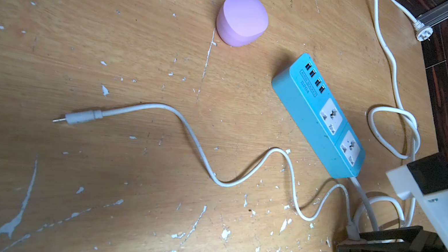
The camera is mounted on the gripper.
Can you estimate how wide the blue power strip actually is? (Unit: mm) No need to be exact. Return JSON.
=> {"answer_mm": 57}
wondering how long the blue power strip is
(Unit: mm) No need to be exact. Return JSON.
=> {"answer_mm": 155}
What's the depth to the pink charger block? (Unit: mm) No need to be exact. Return JSON.
=> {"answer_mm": 198}
